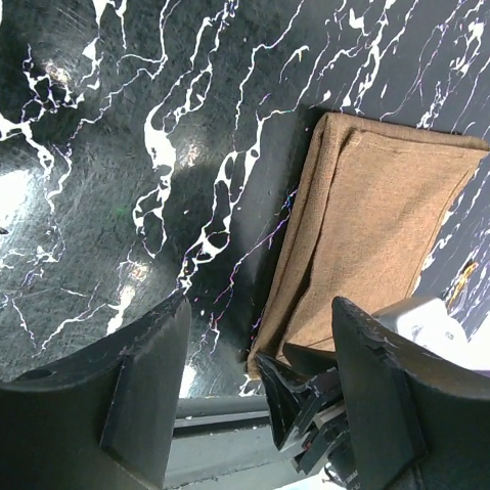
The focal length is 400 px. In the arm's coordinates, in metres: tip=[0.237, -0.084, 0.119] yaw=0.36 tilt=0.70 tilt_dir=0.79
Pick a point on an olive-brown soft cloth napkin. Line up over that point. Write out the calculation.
Olive-brown soft cloth napkin: at (380, 186)
Where the gripper would land: (144, 195)
Offset right in the picture: about 0.202 m
Offset up in the picture: about -0.046 m (measured parallel to the ground, though from here the point appears above the landing spot)
Picture right, in the arm's axes = (cos(yaw), sin(yaw)) = (cos(0.36), sin(0.36)) = (0.936, 0.352)
Picture up, in the arm's axes = (-sin(yaw), cos(yaw)) = (-0.352, 0.936)
Move = offset right * picture right + offset up * picture up = 0.202 * (0.936, 0.352) + (-0.046) * (-0.352, 0.936) = (0.205, 0.028) m
Goal = tip + move = (0.237, -0.084) + (0.205, 0.028) = (0.442, -0.056) m
Length of the move = sqrt(0.205^2 + 0.028^2) = 0.207 m
Lined up already (within 0.02 m)? 0.207 >= 0.02, so no
